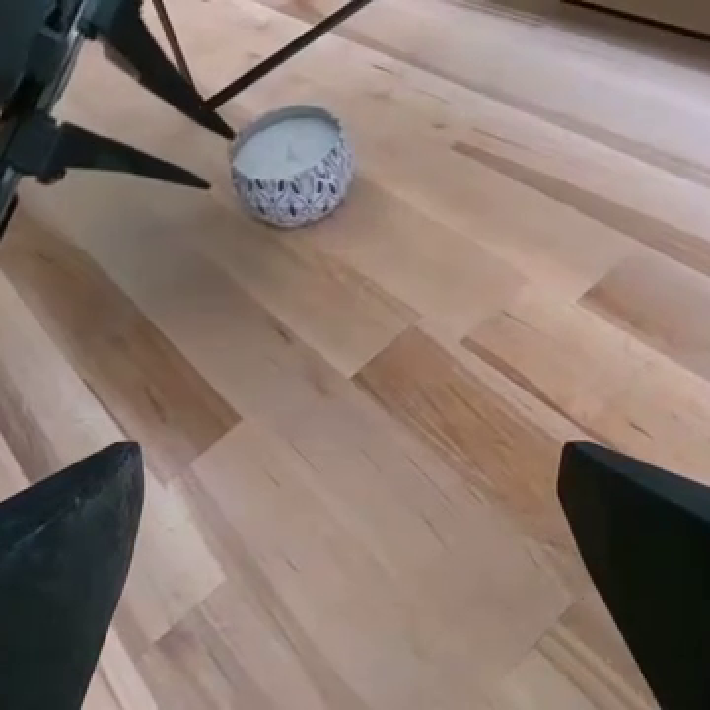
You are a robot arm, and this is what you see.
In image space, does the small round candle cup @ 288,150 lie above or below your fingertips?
above
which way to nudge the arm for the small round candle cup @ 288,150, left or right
left
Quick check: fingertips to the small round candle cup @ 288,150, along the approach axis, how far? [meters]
0.242 m
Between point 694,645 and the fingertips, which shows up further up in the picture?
the fingertips
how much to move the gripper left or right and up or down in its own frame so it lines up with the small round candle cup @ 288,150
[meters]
left by 0.019 m / up by 0.039 m
